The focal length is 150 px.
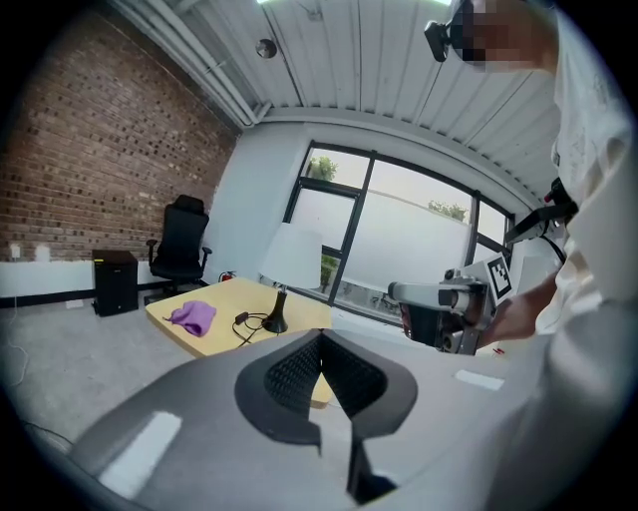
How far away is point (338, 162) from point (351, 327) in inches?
86.32

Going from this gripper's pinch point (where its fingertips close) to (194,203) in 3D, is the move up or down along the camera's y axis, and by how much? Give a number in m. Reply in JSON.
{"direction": "up", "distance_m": 0.653}

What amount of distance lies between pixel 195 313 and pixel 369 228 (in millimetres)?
1886

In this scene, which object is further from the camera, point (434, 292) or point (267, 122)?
point (267, 122)

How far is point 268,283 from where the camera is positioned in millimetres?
1749

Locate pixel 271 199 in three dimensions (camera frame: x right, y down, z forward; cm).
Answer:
(-58.1, -70.6, 176.9)

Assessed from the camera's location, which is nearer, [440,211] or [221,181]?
[440,211]

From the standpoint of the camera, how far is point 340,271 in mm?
1861

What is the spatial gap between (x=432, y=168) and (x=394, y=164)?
55.4cm

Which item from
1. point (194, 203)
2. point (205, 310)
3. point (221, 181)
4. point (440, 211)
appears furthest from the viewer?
point (221, 181)

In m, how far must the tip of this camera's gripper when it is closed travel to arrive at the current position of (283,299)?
0.431

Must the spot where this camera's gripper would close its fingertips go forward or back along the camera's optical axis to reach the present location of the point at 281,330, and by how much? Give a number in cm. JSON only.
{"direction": "forward", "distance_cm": 37.8}

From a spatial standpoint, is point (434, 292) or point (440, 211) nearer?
point (434, 292)

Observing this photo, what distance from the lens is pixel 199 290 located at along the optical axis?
55.0cm

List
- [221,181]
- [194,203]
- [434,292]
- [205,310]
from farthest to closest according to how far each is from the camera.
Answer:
[221,181]
[194,203]
[205,310]
[434,292]

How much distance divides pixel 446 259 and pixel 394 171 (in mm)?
1416

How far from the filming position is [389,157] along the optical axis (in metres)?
1.788

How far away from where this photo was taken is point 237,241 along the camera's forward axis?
1842 millimetres

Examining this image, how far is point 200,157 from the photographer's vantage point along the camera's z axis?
146.1 cm

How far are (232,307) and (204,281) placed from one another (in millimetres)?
1985

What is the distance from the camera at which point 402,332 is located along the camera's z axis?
1.560 meters

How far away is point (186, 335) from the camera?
0.298 meters

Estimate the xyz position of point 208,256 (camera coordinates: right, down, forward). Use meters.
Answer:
(-1.615, 0.023, 1.936)

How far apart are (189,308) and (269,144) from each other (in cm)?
229.5

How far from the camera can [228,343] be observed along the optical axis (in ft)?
1.130

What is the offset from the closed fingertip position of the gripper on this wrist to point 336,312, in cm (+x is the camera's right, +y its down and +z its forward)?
(21.1, 63.4, 160.9)

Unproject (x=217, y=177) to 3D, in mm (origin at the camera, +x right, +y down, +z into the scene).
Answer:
(-1501, -1175, 1854)
